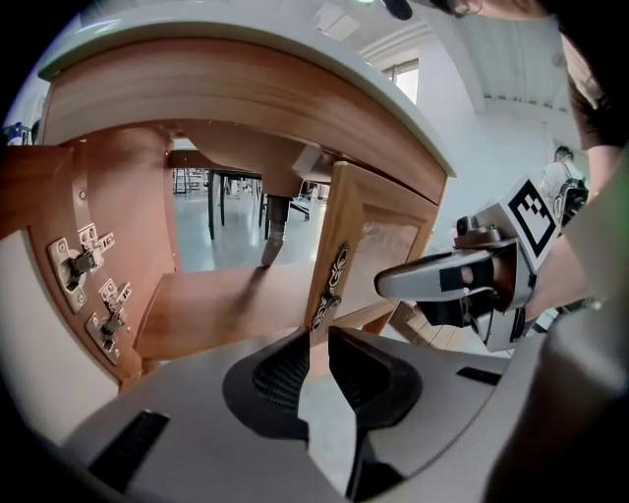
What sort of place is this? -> It looks like a bright indoor workspace or lab with pale walls.
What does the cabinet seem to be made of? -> It seems to be made of wood or a wood-look material.
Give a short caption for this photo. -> Grippers working at an open cabinet
Can you tell how far the surface at [349, 265] is from the camera, in inches? -> 7.5 inches
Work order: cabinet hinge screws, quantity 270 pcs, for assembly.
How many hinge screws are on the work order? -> The work order lists 270 pcs of hinge screws.
Which one is more in the foreground, the surface at [409, 233] or the surface at [211, 207]? -> the surface at [409, 233]
Distance to the surface at [438, 236] exceeds distance to the ornate dark handle located at [328, 290] by how much, in inches? -> 53.6 inches
Is the surface at [334, 287] or is the surface at [293, 195] the farther one from the camera? -> the surface at [293, 195]
